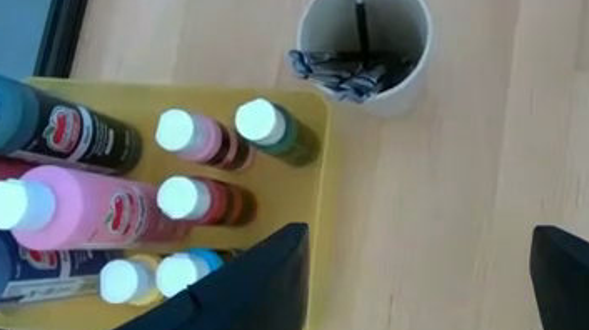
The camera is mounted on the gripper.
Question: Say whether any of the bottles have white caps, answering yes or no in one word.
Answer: Yes

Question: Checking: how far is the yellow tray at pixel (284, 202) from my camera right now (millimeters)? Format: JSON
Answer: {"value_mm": 438}

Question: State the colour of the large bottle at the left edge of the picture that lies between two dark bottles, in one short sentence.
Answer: The bottle is pink.

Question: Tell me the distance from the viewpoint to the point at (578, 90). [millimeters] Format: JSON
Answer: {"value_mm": 385}

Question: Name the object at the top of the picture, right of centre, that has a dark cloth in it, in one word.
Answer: Cup

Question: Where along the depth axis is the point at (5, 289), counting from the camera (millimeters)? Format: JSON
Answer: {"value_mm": 352}

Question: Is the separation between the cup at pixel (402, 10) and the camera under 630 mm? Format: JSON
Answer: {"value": true}

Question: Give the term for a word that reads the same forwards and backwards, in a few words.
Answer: A palindrome

